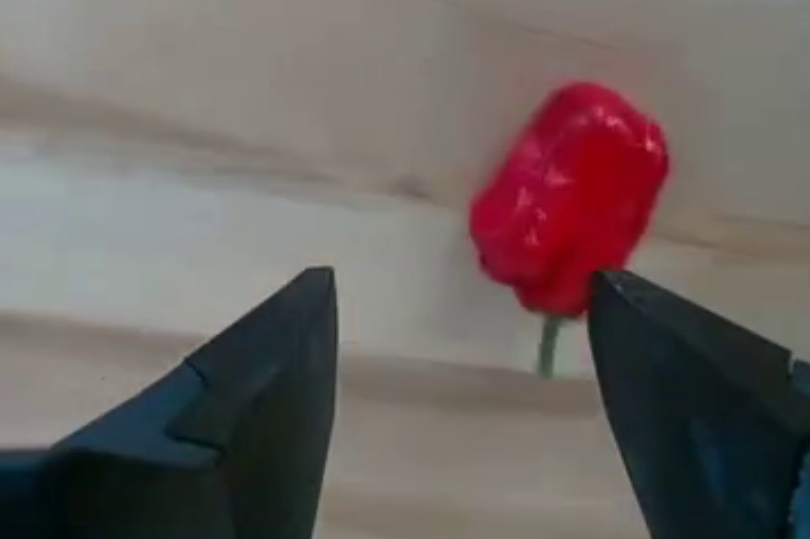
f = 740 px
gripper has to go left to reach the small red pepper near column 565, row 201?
No

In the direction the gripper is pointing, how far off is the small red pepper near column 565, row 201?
Looks like 0.6 in.

